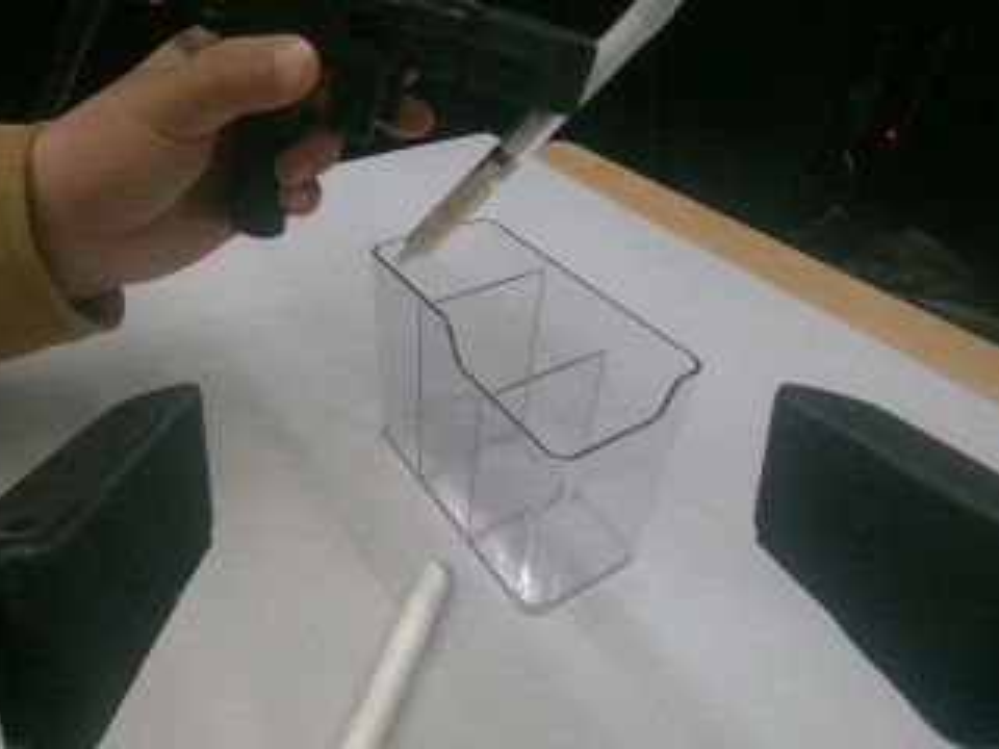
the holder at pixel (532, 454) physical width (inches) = 5.1
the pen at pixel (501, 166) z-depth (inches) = 9.7
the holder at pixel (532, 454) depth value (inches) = 8.5
